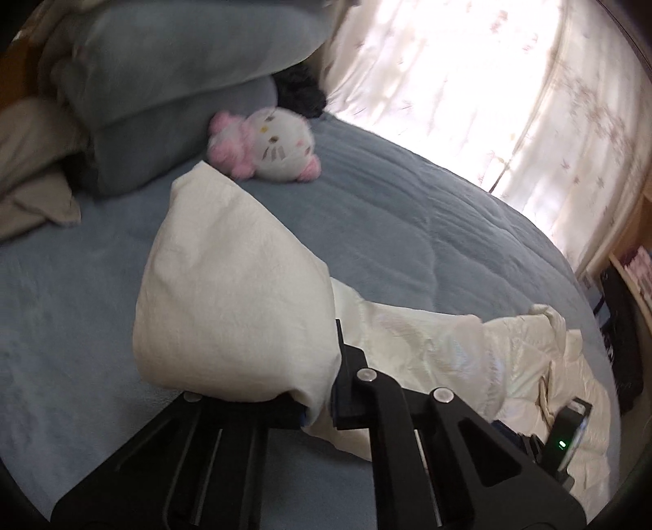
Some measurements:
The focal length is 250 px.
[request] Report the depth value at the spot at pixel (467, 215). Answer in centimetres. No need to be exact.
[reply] Looks like 71 cm.
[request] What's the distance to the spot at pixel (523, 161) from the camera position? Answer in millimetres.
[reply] It's about 1119 mm away.
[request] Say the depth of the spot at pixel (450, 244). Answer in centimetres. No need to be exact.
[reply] Estimated at 55 cm.
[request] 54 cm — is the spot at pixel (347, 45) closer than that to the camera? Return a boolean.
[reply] false
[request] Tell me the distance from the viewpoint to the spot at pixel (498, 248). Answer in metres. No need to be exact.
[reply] Somewhere near 0.63 m.
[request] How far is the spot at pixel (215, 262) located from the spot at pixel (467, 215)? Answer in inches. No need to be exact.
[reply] About 32 in.
